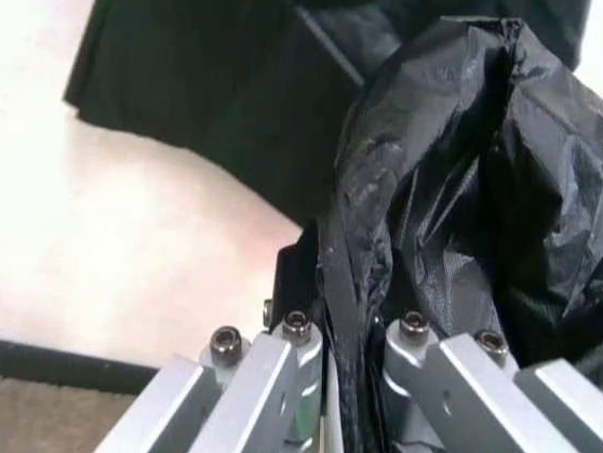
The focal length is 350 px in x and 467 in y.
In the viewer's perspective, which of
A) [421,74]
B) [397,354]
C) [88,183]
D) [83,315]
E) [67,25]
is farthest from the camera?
[83,315]

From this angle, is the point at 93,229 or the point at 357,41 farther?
the point at 93,229

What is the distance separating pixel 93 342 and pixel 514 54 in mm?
485

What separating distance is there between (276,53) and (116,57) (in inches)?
4.06

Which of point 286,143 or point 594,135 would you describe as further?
point 286,143

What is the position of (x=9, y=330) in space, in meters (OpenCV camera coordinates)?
(-0.330, 0.088, 0.392)

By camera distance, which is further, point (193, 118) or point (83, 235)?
point (83, 235)

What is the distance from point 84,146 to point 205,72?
0.126 metres

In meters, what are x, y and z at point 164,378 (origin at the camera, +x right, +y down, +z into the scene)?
(-0.029, 0.024, 0.073)

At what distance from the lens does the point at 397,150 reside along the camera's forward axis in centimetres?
11.4

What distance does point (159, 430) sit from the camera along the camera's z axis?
0.064 meters

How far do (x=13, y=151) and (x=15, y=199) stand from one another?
1.58 inches

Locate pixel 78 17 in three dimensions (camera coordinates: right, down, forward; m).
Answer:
(-0.151, -0.106, 0.239)

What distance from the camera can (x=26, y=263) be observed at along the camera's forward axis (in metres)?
0.344

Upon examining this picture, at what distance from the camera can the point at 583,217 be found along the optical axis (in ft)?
0.434

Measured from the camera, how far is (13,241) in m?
0.326

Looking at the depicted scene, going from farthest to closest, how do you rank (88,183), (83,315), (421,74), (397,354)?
(83,315), (88,183), (421,74), (397,354)

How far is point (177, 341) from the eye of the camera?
47.6 cm

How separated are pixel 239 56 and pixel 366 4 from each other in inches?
3.76

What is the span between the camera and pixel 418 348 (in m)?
0.085

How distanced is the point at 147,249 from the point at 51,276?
98 mm

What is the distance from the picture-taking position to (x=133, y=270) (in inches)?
15.05

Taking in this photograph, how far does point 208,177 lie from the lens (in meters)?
0.337
